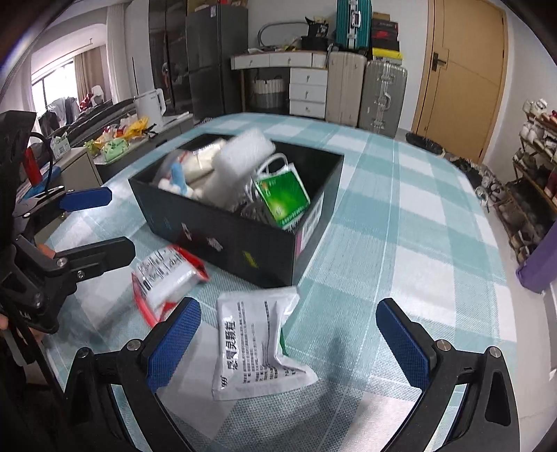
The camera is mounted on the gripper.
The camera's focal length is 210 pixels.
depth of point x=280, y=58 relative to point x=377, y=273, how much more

1184 mm

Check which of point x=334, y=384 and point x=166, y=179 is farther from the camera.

point x=166, y=179

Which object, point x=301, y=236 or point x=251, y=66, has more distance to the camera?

point x=251, y=66

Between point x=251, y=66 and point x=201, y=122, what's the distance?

870 mm

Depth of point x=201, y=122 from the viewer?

2017 mm

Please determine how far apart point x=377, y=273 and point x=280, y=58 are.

2030 mm

